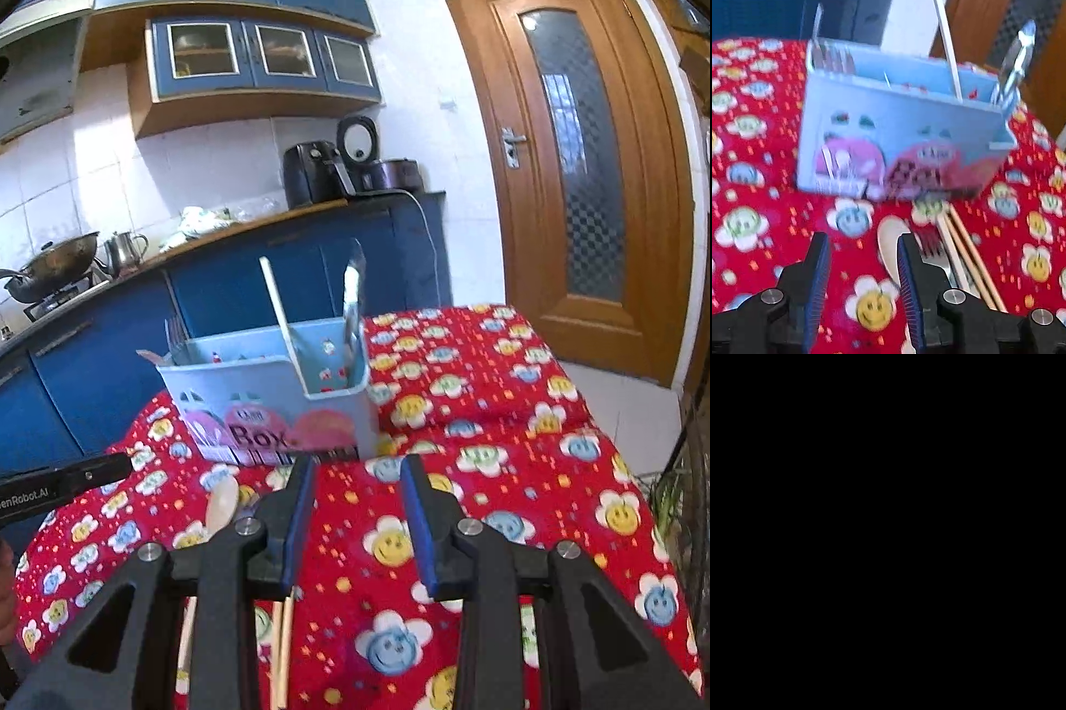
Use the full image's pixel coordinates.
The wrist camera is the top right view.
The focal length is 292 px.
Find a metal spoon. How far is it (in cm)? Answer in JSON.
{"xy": [1017, 64], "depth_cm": 23.6}
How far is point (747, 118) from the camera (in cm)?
29.6
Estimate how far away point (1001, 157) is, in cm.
24.4
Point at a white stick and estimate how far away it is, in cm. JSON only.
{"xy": [947, 41], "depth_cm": 23.0}
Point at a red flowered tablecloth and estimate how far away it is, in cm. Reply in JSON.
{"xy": [741, 107], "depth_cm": 30.7}
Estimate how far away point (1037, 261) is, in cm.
22.9
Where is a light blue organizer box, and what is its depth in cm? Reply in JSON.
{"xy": [897, 130], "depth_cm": 20.4}
